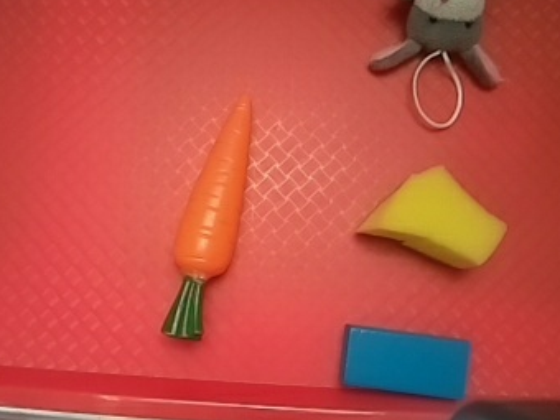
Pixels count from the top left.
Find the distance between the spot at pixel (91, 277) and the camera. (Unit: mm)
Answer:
Estimated at 294 millimeters.
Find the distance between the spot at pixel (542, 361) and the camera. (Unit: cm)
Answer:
Maybe 30.6 centimeters.
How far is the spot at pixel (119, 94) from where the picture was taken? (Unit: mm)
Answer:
Around 314 millimeters.
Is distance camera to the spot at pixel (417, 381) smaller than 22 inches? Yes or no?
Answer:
yes
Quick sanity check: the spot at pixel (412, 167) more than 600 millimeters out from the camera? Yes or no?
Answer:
no
